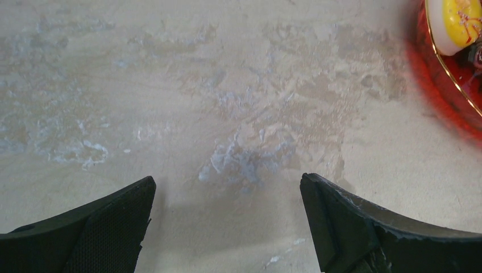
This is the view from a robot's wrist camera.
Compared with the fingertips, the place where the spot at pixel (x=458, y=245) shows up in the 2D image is lower.
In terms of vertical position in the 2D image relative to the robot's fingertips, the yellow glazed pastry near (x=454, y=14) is further up.
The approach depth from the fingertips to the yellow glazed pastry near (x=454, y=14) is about 13.9 cm.
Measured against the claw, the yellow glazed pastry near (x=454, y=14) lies right.
